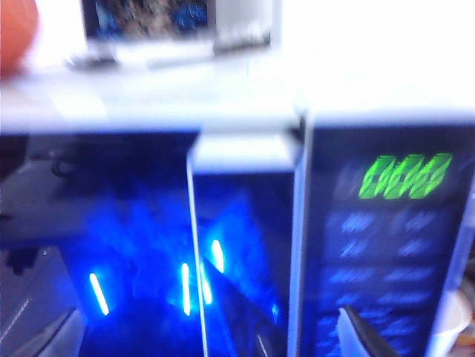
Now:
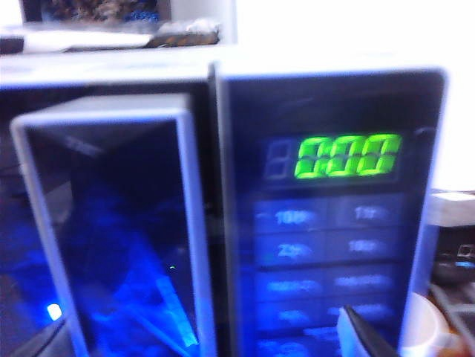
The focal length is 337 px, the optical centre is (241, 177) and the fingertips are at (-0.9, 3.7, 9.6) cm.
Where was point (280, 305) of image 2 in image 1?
[339, 291]
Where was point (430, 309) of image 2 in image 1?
[458, 304]
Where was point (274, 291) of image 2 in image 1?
[336, 281]
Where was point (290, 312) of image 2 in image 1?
[347, 296]
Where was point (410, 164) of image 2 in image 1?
[453, 191]
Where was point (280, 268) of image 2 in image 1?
[341, 264]
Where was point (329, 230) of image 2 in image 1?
[383, 237]
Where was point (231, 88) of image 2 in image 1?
[317, 135]
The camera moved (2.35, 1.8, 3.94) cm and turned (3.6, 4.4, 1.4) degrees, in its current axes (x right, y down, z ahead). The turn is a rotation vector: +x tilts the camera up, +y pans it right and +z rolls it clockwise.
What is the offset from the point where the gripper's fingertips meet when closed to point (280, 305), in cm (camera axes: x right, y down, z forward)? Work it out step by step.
In image 1: (339, 291)
Lens distortion: small
Corrected for the turn = (339, 291) rotated by (-3.6, -4.4, -1.4) degrees = (316, 310)
Disparity in x = 316 − 280 = 36 px
Pixels from centre = 316 − 241 = 75 px
Depth = (focal length × move right − pixels from centre × move ahead) ÷ disparity = (337 × 2.35 − 75 × 3.94) ÷ 36 = (791.95 − 295.5) ÷ 36 = 496.45 ÷ 36 = 13.8 cm
Right of the camera = (x − centre x) × depth ÷ focal length = (280 − 241) × 13.8 ÷ 337 = 1.6 cm
Down from the camera = (y − centre y) × depth ÷ focal length = (305 − 177) × 13.8 ÷ 337 = 5.2 cm
From the fingertips = (right, down, depth) − fingertips = (1.6, 5.2, 13.8) − (-0.9, 3.7, 9.6) = (2.5, 1.5, 4.2) cm
Between the fingers? no
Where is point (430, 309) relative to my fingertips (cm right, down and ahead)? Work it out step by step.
In image 1: (458, 304)
Lens distortion: small
Corrected for the turn = (458, 304) rotated by (-3.6, -4.4, -1.4) degrees = (431, 317)
Disparity in y = 317 − 309 = 8 px, too small to triangulate
Depth by eye ≈ 26.3 cm
Right of the camera = (x − centre x) × depth ÷ focal length = (430 − 241) × 26.3 ÷ 337 = 14.7 cm
Down from the camera = (y − centre y) × depth ÷ focal length = (309 − 177) × 26.3 ÷ 337 = 10.3 cm
From the fingertips = (right, down, depth) − fingertips = (14.7, 10.3, 26.3) − (-0.9, 3.7, 9.6) = (15.6, 6.6, 16.7) cm
Between the fingers? no
